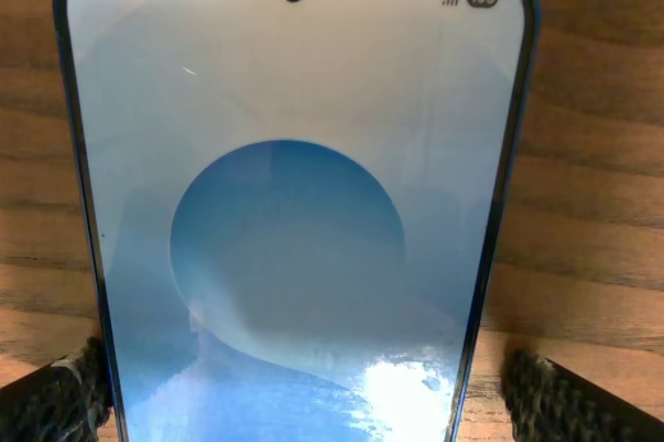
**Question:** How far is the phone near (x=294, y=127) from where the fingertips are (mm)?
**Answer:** 57 mm.

